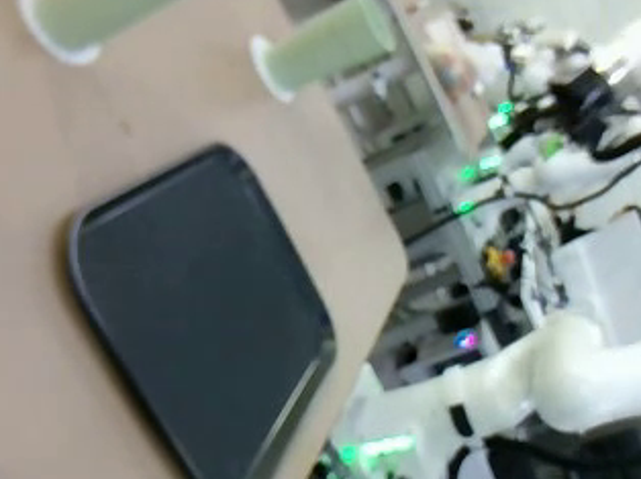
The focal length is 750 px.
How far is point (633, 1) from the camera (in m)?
4.23
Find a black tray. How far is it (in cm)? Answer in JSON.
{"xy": [194, 290], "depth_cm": 62.4}
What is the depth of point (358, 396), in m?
1.17
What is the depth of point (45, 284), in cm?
47.1
